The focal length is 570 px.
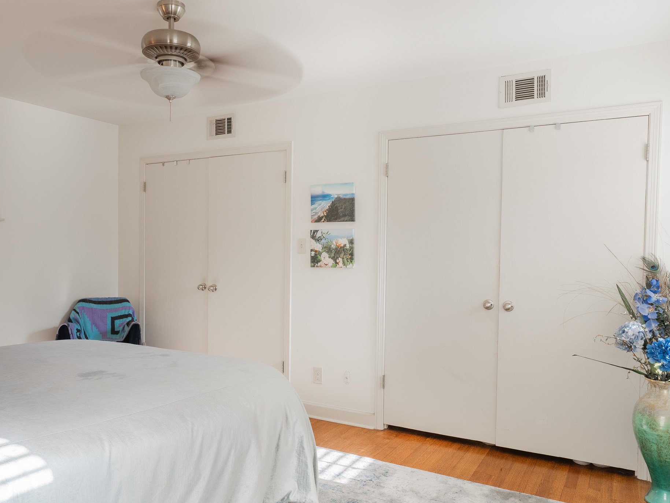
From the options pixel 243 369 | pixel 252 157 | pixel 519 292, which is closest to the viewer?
pixel 243 369

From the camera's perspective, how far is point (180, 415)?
173cm

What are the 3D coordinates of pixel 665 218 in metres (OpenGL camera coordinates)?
(1.73, 0.17, -3.18)

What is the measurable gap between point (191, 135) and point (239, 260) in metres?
1.16

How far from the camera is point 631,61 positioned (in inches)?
130

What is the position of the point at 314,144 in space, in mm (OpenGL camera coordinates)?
(-165, 781, -4190)

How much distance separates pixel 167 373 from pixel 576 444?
2481 mm

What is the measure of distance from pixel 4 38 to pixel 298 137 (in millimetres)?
1997

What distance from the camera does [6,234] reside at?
4.10 m

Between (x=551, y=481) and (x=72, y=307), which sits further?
(x=72, y=307)

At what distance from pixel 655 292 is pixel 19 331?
13.8 feet

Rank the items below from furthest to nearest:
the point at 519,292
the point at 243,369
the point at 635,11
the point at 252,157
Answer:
the point at 252,157 > the point at 519,292 > the point at 635,11 > the point at 243,369

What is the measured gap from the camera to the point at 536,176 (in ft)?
11.5

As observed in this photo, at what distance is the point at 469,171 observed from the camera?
368 cm

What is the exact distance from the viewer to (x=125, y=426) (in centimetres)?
156

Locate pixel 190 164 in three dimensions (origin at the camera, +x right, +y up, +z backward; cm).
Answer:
(-122, 73, -472)

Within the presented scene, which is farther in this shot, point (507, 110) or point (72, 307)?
point (72, 307)

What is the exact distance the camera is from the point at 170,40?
9.20 feet

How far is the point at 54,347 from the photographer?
2654 mm

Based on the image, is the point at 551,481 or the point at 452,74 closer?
the point at 551,481

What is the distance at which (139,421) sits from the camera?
1614 mm

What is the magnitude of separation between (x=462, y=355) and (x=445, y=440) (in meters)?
0.58

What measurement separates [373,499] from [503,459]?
107cm
